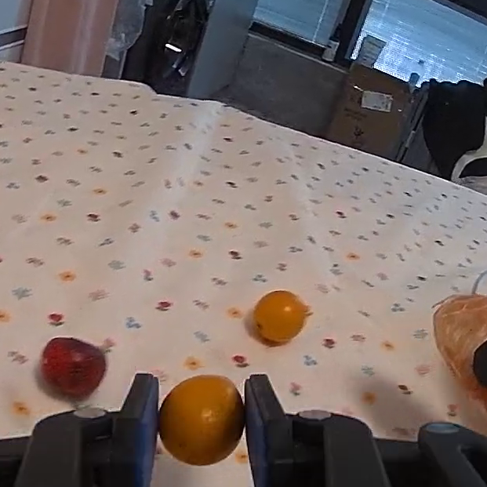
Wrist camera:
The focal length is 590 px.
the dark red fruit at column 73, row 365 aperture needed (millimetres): 24
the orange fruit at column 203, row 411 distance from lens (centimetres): 13.3
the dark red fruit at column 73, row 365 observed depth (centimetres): 20.9
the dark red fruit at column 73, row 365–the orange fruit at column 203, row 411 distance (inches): 3.6
